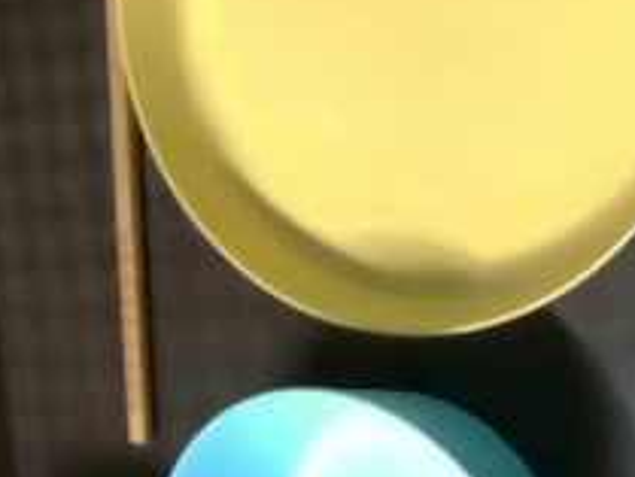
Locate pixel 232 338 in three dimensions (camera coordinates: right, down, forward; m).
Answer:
(-0.025, 0.033, 0.331)

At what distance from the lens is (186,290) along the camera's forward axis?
13.40 inches

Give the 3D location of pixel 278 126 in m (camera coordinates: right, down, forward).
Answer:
(-0.010, -0.033, 0.311)

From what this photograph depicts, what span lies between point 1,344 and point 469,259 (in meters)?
0.199

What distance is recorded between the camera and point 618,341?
253mm

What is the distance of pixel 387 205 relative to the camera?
0.291 metres

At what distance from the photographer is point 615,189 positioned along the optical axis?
0.249m

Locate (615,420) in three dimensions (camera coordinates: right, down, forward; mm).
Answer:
(80, 49, 256)

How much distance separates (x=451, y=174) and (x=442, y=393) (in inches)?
2.52

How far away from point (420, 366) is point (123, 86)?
13.7cm

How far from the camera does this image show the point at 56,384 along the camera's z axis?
381 millimetres

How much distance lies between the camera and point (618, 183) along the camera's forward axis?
24.8cm

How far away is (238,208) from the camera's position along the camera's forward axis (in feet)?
1.025

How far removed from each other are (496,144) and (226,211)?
0.088 m

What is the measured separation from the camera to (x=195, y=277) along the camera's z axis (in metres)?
0.338

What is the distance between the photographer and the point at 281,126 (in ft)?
1.019

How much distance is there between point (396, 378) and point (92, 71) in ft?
0.484
